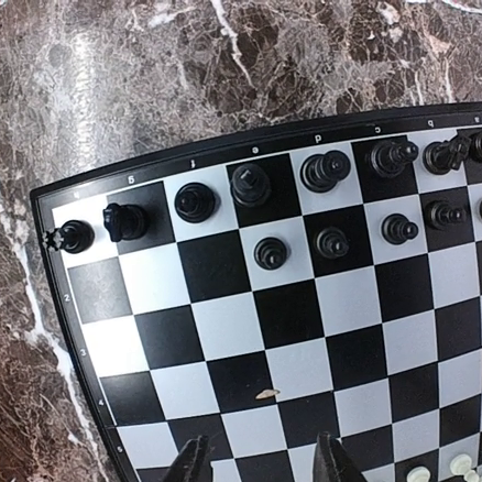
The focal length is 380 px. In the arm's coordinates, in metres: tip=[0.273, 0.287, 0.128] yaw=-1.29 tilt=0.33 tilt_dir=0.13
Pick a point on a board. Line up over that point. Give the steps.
Board: at (293, 307)
Spot straight below the gripper: (253, 344)
Offset right in the picture ≈ 0.020 m
Offset up in the picture ≈ 0.019 m
Picture right, in the arm's axes = (cos(yaw), sin(yaw)) = (cos(-1.29), sin(-1.29)) = (0.277, -0.961)
Picture up, in the arm's axes = (-sin(yaw), cos(yaw)) = (0.961, 0.277)
Move = offset right · picture right + offset up · picture up = 0.020 · (0.277, -0.961) + 0.019 · (0.961, 0.277) = (0.024, -0.014) m
New position = tip + move = (0.273, 0.287) + (0.024, -0.014) = (0.297, 0.273) m
Distance to move = √(0.024² + (-0.014)²) = 0.028 m
Lined up already (within 0.02 m)? 0.028 ≥ 0.02, so no
